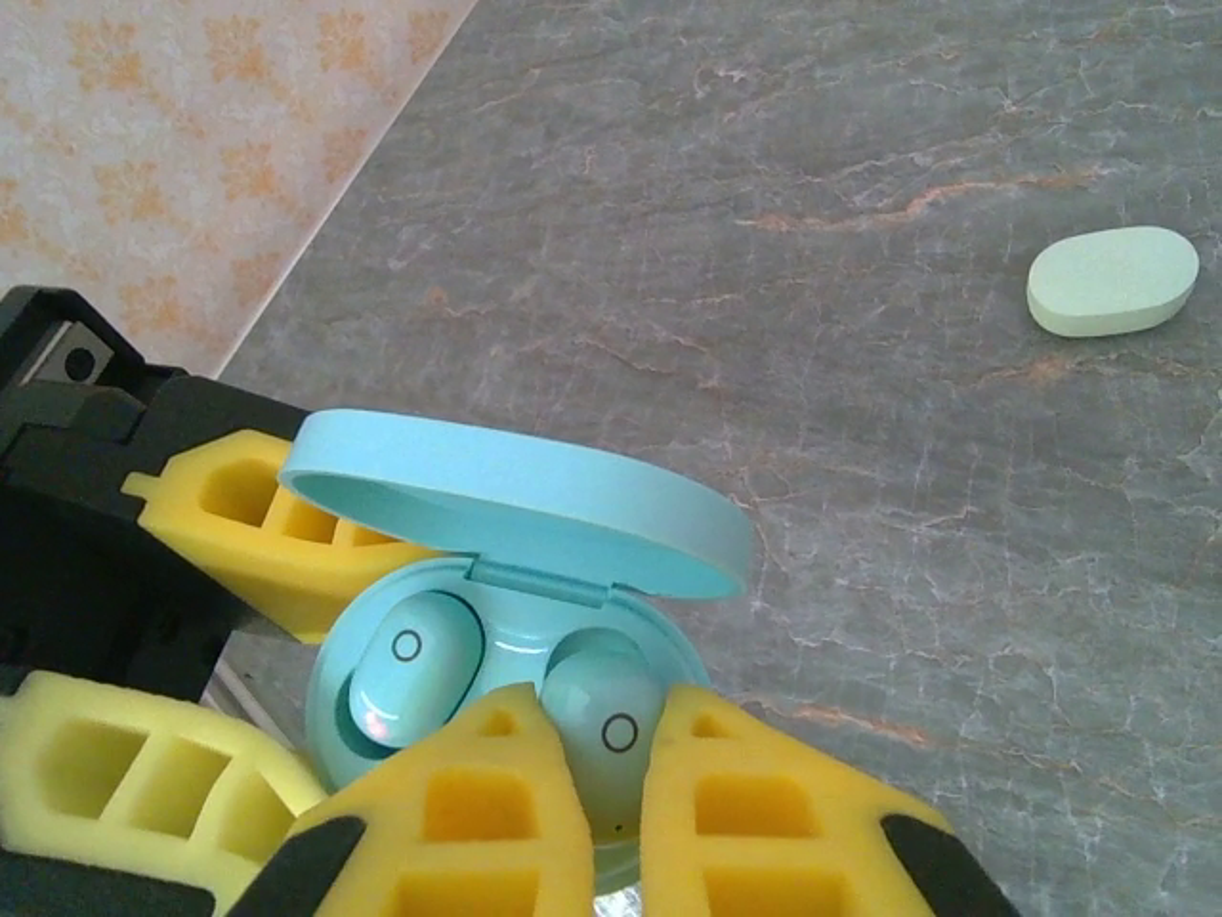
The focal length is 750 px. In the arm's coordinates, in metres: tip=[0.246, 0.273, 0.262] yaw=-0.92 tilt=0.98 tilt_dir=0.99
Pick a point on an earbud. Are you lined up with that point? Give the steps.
Earbud: pixel (413, 677)
Where the gripper would land if lowered vertically: (897, 783)
Error right in the picture ~ -0.026 m
Error up in the picture ~ 0.007 m
Picture right, in the arm's axes = (cos(yaw), sin(yaw)) = (cos(-0.92), sin(-0.92)) = (0.606, -0.796)
Picture up, in the arm's axes = (-sin(yaw), cos(yaw)) = (0.796, 0.606)
Move = error right * picture right + error up * picture up = -0.026 * (0.606, -0.796) + 0.007 * (0.796, 0.606) = (-0.010, 0.025) m
New position = tip + move = (0.246, 0.273) + (-0.010, 0.025) = (0.236, 0.298) m
Distance to move = sqrt((-0.010)**2 + 0.025**2) = 0.027 m
Lined up (within 0.02 m)? 0.027 >= 0.02, so no
